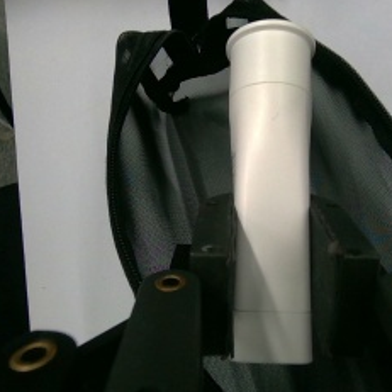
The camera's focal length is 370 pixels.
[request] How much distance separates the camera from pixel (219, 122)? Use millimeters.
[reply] 204 millimeters from the camera.
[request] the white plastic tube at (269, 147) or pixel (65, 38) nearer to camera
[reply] It's the white plastic tube at (269, 147).
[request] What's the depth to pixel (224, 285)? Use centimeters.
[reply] 7.4 centimeters.
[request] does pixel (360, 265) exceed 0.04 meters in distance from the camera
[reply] yes
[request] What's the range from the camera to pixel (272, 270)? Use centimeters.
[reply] 8.8 centimeters from the camera.
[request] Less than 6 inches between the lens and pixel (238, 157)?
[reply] yes
